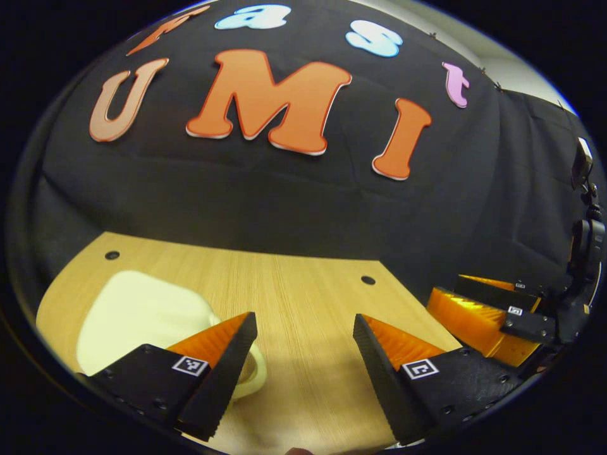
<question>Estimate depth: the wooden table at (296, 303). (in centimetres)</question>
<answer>Depth: 53.3 cm.</answer>
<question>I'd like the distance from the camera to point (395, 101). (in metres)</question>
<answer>Looks like 0.417 m.</answer>
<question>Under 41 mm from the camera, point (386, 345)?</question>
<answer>No.</answer>
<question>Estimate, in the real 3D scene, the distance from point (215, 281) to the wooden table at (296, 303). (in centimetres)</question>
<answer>24.1 cm or so.</answer>
